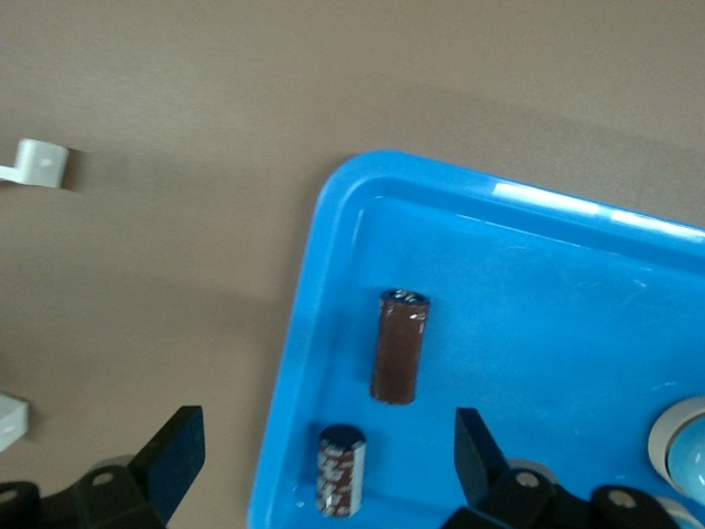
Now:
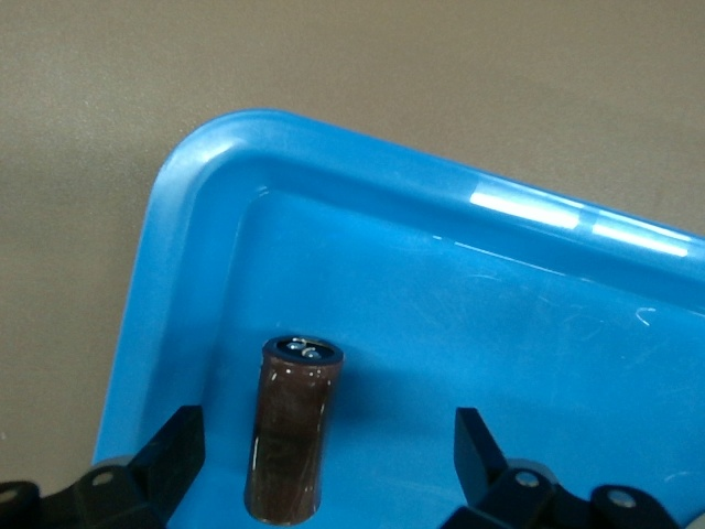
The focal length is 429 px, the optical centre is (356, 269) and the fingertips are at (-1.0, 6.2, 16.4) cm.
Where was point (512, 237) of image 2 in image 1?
[539, 221]
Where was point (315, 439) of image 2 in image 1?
[415, 351]
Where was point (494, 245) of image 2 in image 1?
[526, 226]
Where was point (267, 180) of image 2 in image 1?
[382, 191]
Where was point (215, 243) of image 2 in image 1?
[349, 231]
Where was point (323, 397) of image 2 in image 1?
[420, 325]
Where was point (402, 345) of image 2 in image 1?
[466, 294]
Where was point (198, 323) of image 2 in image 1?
[339, 282]
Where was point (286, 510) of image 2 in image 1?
[398, 395]
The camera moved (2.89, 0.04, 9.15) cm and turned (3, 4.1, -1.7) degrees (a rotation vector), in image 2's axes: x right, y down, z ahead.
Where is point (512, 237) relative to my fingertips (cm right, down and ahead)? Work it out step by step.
Match in image 1: (539, 221)
Lens distortion: small, but the shift is too small to rely on once the turn is undone
Depth by eye ~ 14.6 cm
Right of the camera = (x - centre x) * depth / focal length = (512 - 356) * 14.6 / 429 = 5.3 cm
Down from the camera = (y - centre y) * depth / focal length = (237 - 269) * 14.6 / 429 = -1.1 cm
From the fingertips = (right, down, depth) - fingertips = (5.3, -1.1, 14.6) - (-1.0, 6.2, 16.4) = (6.3, -7.3, -1.8) cm
Between the fingers? no
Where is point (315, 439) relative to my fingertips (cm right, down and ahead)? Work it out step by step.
Match in image 1: (415, 351)
Lens distortion: small
With the camera's turn undone = (415, 351) rotated by (-3, -4.1, 1.7) degrees = (382, 375)
Disparity in x = 382 - 315 = 67 px
Pixels from centre = 382 - 356 = 26 px
Depth = (focal length * move right - pixels from centre * move ahead) / disparity = (429 * 2.89 - 26 * 9.15) / 67 = (1239.81 - 237.9) / 67 = 1001.91 / 67 = 15.0 cm
Right of the camera = (x - centre x) * depth / focal length = (315 - 356) * 15.0 / 429 = -1.4 cm
Down from the camera = (y - centre y) * depth / focal length = (439 - 269) * 15.0 / 429 = 5.9 cm
From the fingertips = (right, down, depth) - fingertips = (-1.4, 5.9, 15.0) - (-1.0, 6.2, 16.4) = (-0.4, -0.3, -1.4) cm
Between the fingers? yes
